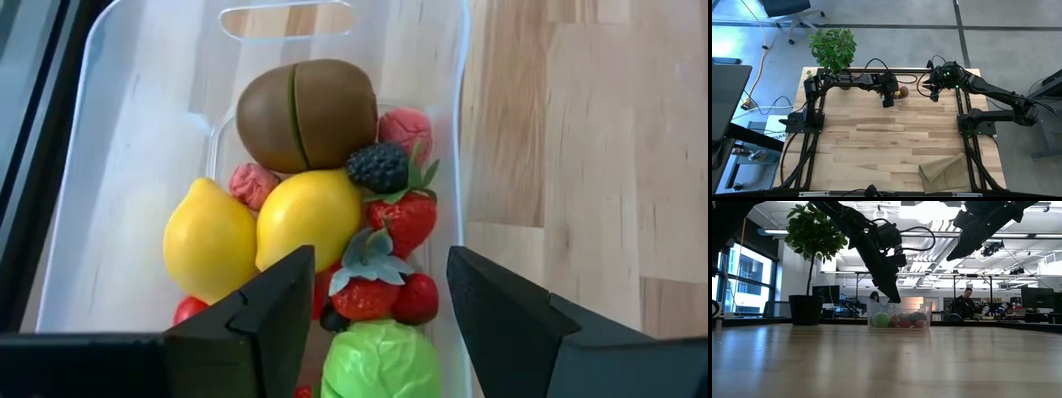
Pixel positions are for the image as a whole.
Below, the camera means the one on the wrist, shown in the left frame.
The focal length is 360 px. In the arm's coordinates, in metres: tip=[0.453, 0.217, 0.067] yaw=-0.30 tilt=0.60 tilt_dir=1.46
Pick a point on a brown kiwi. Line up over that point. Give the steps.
Brown kiwi: at (308, 113)
Going straight down, the gripper lands at: (394, 271)
Offset right in the picture ~ -0.033 m
Offset up in the picture ~ 0.061 m
Picture right, in the arm's axes = (cos(yaw), sin(yaw)) = (cos(-0.30), sin(-0.30)) = (0.955, -0.296)
Picture up, in the arm's axes = (-sin(yaw), cos(yaw)) = (0.296, 0.955)
Move = offset right * picture right + offset up * picture up = -0.033 * (0.955, -0.296) + 0.061 * (0.296, 0.955) = (-0.013, 0.068) m
New position = tip + move = (0.453, 0.217) + (-0.013, 0.068) = (0.440, 0.285) m
Distance to move = sqrt((-0.013)**2 + 0.068**2) = 0.069 m
Already lined up (within 0.02 m)? 0.069 >= 0.02, so no
